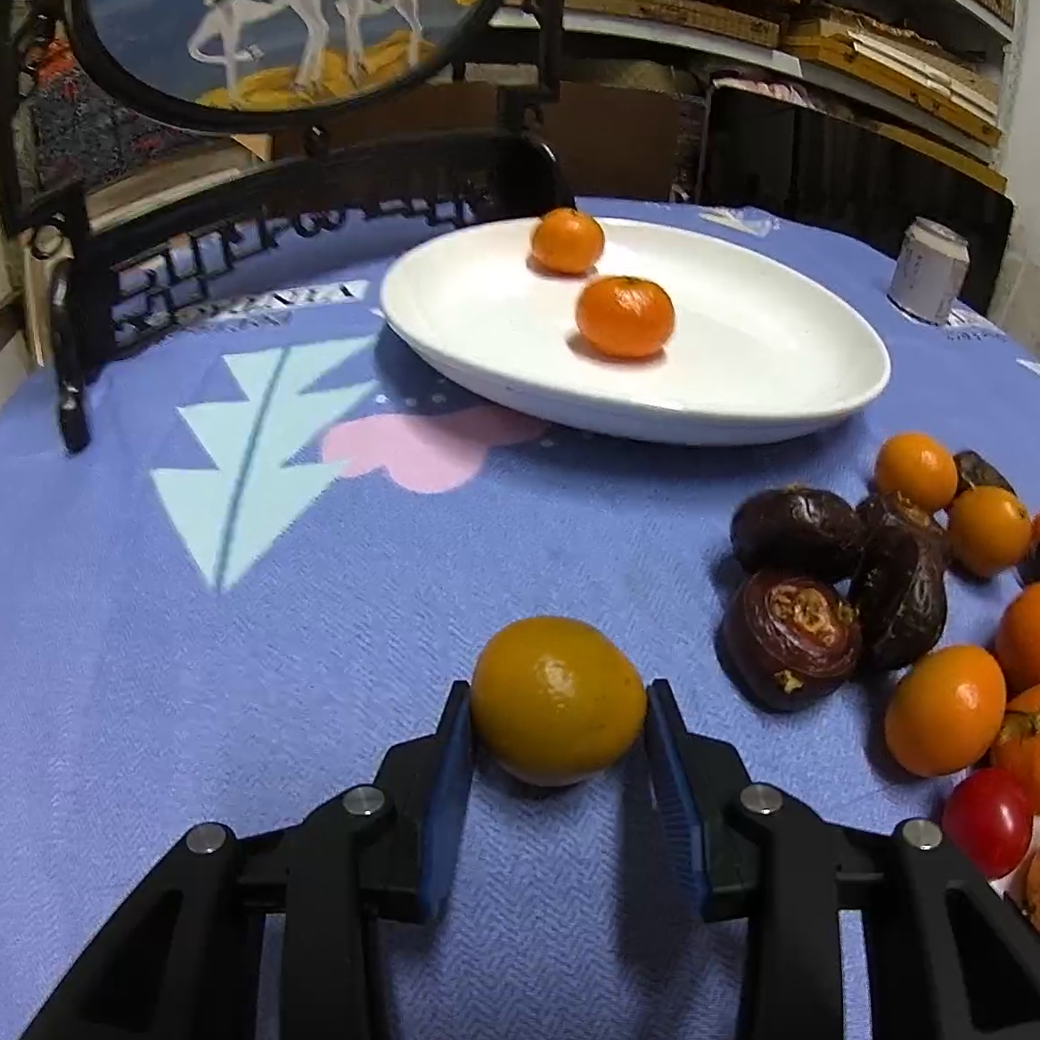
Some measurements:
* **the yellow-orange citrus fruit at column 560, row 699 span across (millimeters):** 37
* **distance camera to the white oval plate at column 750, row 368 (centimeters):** 25.4
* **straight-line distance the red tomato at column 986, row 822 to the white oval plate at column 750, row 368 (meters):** 0.227
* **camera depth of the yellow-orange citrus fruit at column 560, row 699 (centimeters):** 10.3
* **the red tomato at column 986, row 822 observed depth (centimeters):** 9.6
